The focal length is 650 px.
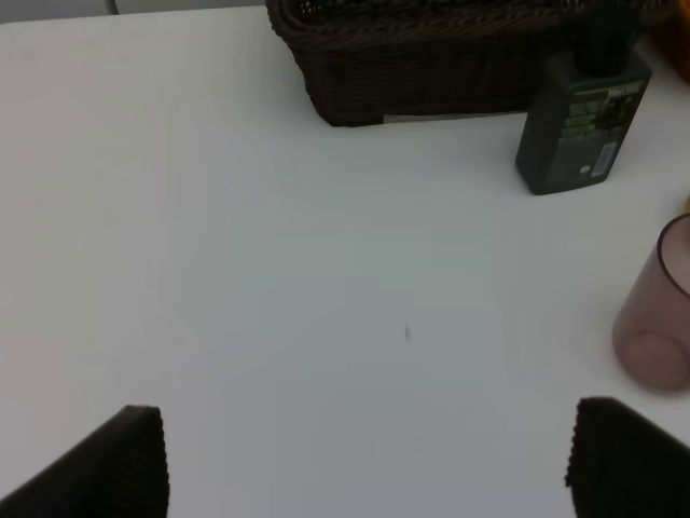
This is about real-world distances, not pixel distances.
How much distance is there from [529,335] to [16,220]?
38.2 centimetres

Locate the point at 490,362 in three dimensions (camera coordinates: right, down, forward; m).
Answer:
(0.094, 0.069, 0.422)

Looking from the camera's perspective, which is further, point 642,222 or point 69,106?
point 69,106

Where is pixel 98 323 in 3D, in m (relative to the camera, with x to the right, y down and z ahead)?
(-0.163, 0.046, 0.440)

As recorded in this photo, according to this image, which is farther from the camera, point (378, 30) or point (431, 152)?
point (431, 152)

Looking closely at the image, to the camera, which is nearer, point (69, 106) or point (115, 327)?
point (115, 327)

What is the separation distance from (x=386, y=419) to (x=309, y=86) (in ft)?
0.938

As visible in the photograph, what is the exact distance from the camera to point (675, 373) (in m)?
0.376

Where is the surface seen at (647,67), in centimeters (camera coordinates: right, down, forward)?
(20.2, -12.4, 43.9)

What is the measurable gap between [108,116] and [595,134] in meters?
0.398

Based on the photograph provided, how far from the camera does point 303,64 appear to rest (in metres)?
0.518

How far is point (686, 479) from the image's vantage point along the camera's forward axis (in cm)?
8.6

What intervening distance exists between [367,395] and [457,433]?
5.8cm

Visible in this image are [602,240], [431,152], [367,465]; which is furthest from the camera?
[431,152]

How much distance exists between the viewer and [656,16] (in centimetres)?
47.7

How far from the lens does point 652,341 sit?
374 millimetres

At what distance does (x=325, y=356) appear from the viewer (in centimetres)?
42.4

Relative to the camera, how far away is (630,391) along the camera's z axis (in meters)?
0.410

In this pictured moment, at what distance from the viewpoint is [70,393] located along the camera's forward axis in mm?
408

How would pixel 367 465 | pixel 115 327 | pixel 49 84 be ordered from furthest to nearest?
pixel 49 84
pixel 115 327
pixel 367 465

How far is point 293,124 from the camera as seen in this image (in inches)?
22.34

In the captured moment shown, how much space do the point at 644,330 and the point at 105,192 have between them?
39.4 cm

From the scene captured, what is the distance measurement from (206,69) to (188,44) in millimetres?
45
